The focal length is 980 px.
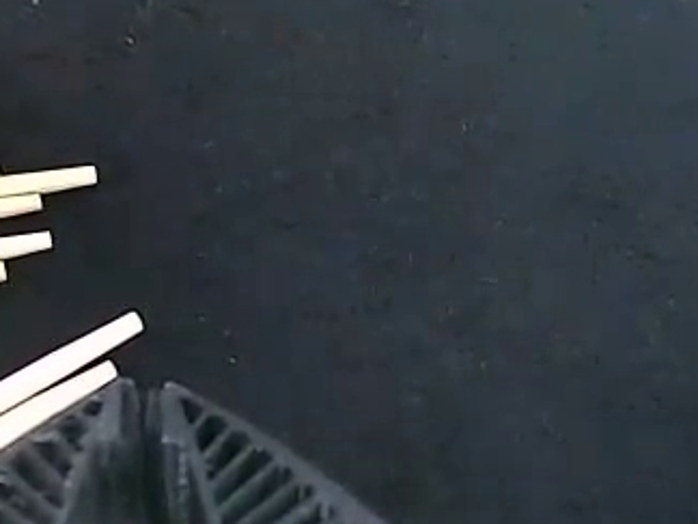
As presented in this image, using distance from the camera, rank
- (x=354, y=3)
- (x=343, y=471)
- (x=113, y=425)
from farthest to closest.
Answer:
(x=354, y=3), (x=343, y=471), (x=113, y=425)

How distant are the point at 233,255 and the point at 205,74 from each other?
54mm

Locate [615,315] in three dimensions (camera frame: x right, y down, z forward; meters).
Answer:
(0.059, 0.012, 0.230)

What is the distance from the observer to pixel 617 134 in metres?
0.256

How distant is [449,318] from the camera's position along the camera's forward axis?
22.3 cm

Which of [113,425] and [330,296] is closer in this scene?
[113,425]

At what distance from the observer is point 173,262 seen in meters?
0.219

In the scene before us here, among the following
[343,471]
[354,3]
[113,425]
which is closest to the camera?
[113,425]

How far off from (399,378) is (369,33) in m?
0.098

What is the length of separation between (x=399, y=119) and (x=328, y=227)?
1.48 inches

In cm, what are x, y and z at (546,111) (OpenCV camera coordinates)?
(4.9, -3.8, 25.7)

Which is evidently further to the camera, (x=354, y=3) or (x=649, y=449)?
(x=354, y=3)

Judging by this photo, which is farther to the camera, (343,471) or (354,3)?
(354,3)

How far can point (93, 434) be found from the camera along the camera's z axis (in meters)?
0.121

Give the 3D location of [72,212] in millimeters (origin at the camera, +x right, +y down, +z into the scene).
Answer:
(-64, -12, 221)

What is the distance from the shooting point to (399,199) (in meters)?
0.237

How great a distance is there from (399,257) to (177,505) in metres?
0.117

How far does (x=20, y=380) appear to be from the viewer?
0.633ft

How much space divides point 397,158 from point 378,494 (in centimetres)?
8.4

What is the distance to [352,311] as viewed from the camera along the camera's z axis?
0.220 metres

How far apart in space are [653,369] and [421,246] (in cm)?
5.6

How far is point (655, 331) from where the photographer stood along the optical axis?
23.0 cm

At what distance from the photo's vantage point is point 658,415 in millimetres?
219
